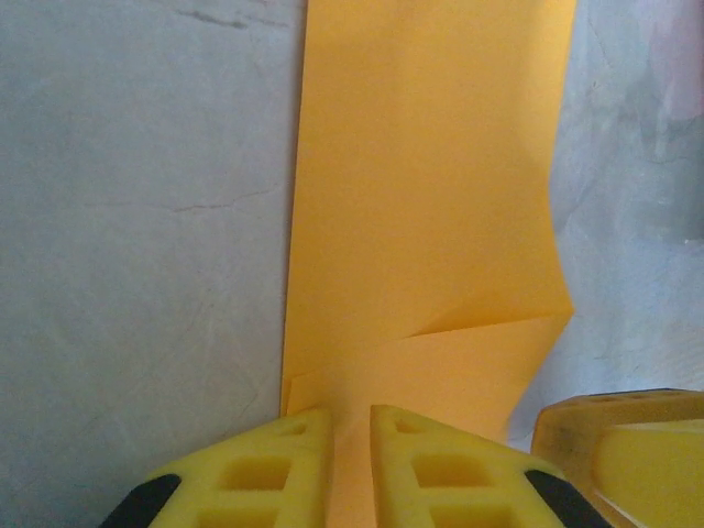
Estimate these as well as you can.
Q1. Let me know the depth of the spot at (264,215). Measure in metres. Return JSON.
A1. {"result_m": 0.074}

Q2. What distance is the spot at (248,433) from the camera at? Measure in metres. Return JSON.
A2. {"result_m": 0.076}

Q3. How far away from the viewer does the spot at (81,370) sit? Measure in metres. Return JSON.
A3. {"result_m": 0.060}

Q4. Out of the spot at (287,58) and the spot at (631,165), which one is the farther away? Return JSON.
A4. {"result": "spot at (631,165)"}

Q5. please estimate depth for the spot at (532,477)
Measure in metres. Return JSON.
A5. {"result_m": 0.061}

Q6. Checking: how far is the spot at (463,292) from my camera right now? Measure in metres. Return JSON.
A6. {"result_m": 0.121}

